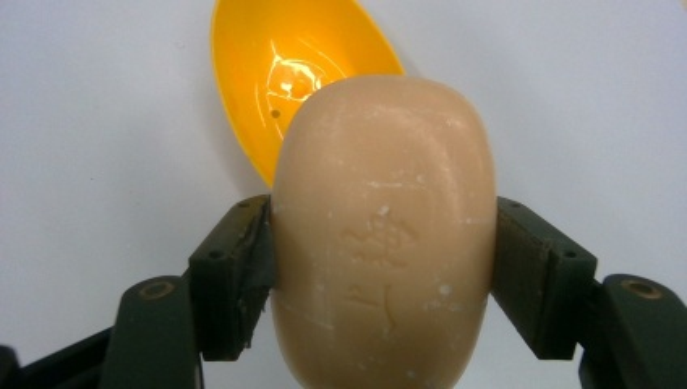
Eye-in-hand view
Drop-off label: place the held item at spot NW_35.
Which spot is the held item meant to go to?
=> The held item is meant to go to spot NW_35.
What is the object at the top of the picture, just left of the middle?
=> It is a shiny yellow-orange dish or scoop with a curved, hollow shape.
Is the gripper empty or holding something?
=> Holding something
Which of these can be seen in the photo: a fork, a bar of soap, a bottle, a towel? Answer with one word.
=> Soap
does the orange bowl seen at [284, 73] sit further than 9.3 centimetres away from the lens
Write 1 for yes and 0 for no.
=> 1
